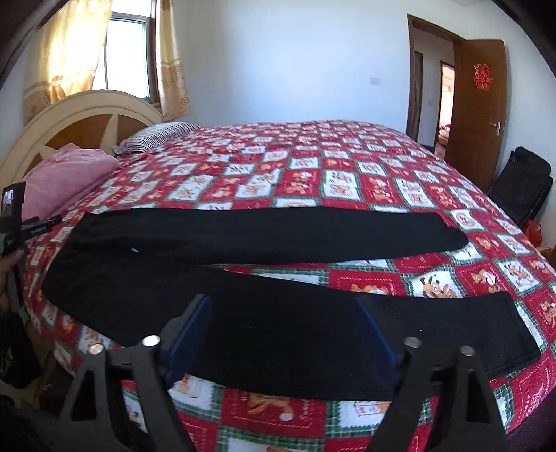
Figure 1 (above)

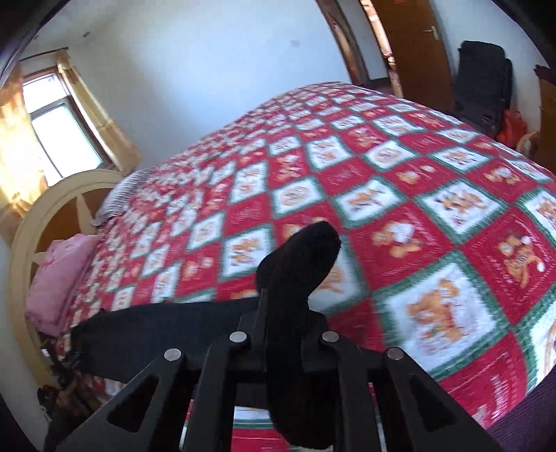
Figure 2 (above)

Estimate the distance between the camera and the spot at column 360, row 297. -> The camera is 18.3 cm from the spot at column 360, row 297.
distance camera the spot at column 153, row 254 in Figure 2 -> That's 47.6 cm.
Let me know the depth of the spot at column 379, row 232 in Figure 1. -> Maybe 32.0 cm.
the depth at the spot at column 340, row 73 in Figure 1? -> Estimated at 170.0 cm.
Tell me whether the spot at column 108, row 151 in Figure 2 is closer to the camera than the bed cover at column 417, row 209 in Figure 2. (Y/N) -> N.
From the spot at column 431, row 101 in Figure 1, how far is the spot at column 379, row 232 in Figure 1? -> I get 445.3 cm.
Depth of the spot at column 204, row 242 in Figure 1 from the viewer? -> I'd say 31.0 cm.
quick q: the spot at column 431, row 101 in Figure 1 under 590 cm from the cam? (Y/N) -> Y.
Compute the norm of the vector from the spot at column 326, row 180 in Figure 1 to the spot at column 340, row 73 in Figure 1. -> Straight line: 209.4 cm.
